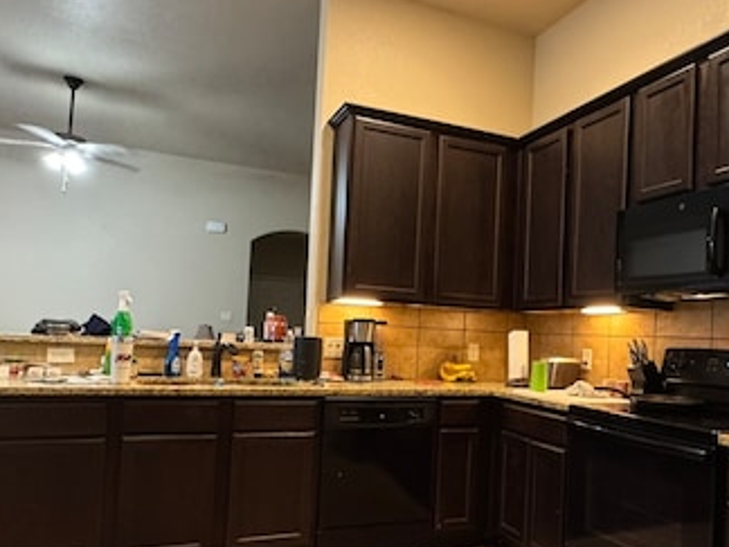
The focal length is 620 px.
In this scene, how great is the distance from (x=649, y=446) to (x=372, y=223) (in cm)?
190

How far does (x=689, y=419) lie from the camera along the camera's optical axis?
2.16 metres

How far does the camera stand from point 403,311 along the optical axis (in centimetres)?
378

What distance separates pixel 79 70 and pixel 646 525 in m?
5.52

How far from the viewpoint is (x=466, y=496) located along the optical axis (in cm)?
321

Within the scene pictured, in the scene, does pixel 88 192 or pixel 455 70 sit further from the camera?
pixel 88 192

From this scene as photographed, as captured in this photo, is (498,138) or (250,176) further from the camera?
(250,176)

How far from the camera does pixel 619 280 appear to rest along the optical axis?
9.23 ft

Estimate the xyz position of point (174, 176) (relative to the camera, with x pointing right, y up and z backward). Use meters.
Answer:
(-2.28, 1.14, -7.90)

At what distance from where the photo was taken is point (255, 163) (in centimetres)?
801

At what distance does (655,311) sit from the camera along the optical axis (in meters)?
3.05

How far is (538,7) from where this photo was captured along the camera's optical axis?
397 cm

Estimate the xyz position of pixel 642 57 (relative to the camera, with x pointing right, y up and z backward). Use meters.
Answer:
(1.53, 1.16, -3.36)

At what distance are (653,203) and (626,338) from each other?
86 cm

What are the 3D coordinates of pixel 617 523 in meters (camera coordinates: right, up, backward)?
(0.99, -0.97, -2.25)

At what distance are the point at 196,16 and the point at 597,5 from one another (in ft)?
8.55

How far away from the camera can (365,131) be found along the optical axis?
352cm

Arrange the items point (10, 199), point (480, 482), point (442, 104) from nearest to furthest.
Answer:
point (480, 482) → point (442, 104) → point (10, 199)

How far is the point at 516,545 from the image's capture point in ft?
9.80

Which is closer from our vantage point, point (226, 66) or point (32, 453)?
point (32, 453)

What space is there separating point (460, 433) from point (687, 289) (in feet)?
4.52

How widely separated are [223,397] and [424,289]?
51.0 inches

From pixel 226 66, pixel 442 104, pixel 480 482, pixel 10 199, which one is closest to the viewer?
pixel 480 482
